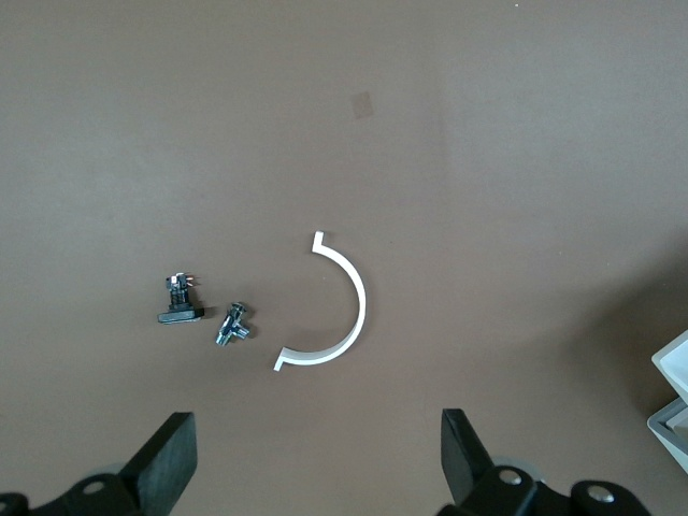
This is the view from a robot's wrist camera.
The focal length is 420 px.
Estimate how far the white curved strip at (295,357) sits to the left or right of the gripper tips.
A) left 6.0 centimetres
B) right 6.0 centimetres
A
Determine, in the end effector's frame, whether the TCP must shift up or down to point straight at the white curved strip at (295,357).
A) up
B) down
B
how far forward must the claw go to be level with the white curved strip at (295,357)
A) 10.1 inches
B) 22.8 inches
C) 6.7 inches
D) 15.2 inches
D
